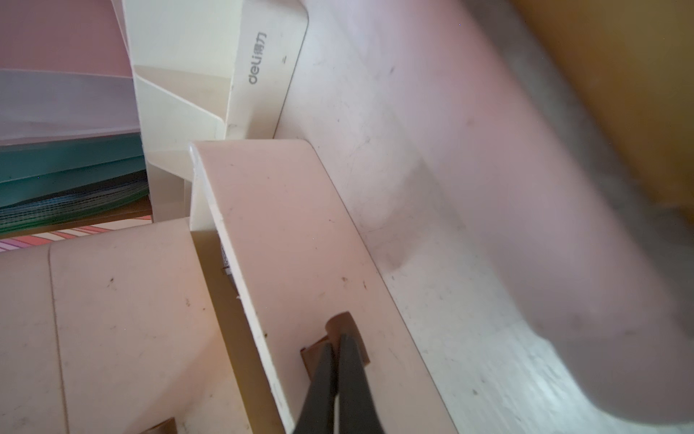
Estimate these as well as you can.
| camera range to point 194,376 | 147 mm |
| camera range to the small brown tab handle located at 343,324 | 97 mm |
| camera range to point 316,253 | 129 mm |
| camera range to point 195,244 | 187 mm |
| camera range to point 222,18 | 180 mm |
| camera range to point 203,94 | 190 mm |
